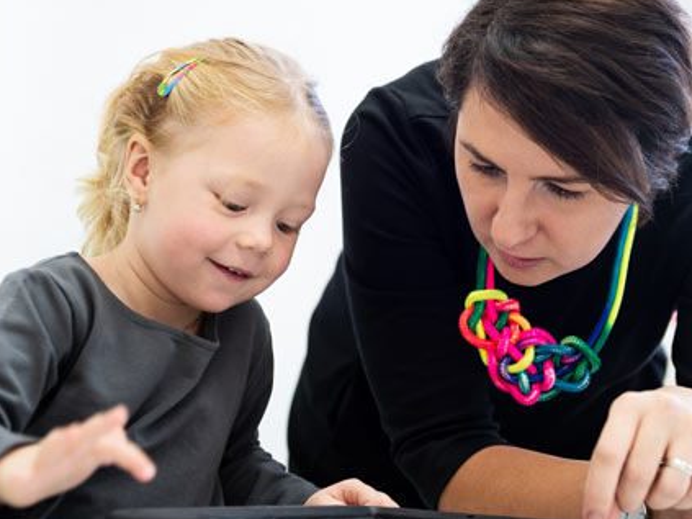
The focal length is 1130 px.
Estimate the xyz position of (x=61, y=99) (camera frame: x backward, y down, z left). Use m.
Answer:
(-1.79, -0.25, 0.45)

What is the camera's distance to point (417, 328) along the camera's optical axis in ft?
3.70

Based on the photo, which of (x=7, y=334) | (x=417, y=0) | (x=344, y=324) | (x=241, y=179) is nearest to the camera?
(x=7, y=334)

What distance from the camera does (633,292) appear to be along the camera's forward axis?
117cm

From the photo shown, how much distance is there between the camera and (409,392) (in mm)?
1124

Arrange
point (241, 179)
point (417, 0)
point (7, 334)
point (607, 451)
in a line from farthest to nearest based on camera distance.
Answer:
point (417, 0) > point (241, 179) > point (7, 334) > point (607, 451)

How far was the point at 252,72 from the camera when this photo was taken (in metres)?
1.15

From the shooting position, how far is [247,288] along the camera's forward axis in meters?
1.08

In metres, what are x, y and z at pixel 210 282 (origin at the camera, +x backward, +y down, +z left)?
(-1.05, 0.02, 0.13)

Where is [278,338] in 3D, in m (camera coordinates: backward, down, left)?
(-2.17, 0.15, 0.13)

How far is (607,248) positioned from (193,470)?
0.47 m

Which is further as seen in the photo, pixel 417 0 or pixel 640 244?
pixel 417 0

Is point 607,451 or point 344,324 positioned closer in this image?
point 607,451

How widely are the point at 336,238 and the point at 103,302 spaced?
1.31 meters

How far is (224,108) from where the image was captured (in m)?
1.09

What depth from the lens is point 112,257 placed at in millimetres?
1088

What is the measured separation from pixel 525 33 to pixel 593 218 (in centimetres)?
17

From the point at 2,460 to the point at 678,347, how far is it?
0.72 m

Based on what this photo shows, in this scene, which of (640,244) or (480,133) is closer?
(480,133)

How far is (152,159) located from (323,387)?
0.38m

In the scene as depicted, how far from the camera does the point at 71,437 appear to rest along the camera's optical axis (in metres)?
0.59

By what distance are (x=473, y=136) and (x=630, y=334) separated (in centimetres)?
35

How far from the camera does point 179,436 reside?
1.03 metres
